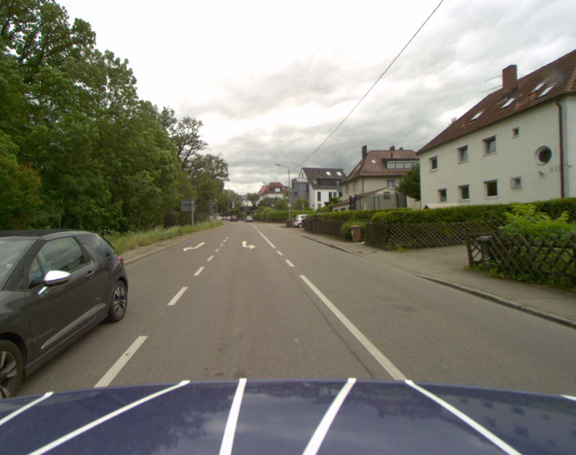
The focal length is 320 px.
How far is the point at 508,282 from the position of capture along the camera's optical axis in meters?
7.94

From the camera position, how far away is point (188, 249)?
16.8 metres

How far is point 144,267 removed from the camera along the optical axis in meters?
10.7

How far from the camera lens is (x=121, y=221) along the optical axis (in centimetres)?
2429

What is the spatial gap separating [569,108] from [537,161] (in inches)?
114

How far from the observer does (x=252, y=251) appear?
15.2m

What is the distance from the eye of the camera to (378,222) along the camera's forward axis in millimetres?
15765

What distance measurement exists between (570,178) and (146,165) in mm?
27437

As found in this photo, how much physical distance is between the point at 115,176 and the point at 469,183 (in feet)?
86.1

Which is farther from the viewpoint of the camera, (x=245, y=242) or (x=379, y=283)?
(x=245, y=242)

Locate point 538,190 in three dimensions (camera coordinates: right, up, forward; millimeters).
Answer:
(13403, 2050, 19702)

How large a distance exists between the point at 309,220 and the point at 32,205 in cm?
2221

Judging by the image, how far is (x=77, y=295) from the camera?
3589 mm

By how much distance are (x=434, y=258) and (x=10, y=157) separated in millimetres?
17338

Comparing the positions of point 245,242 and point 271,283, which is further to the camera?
point 245,242

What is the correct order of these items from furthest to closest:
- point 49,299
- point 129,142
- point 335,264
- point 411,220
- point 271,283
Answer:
point 129,142
point 411,220
point 335,264
point 271,283
point 49,299

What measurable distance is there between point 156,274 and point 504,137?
876 inches

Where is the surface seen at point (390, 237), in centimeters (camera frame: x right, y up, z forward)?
(426, -40, 1471)

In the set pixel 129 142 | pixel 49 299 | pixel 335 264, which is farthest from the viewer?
pixel 129 142

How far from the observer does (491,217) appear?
48.3ft

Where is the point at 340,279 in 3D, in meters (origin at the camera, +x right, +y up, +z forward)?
(1.27, -1.35, 8.67)

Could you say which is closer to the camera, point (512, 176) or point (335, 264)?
point (335, 264)

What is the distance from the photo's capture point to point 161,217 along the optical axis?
37.9 metres
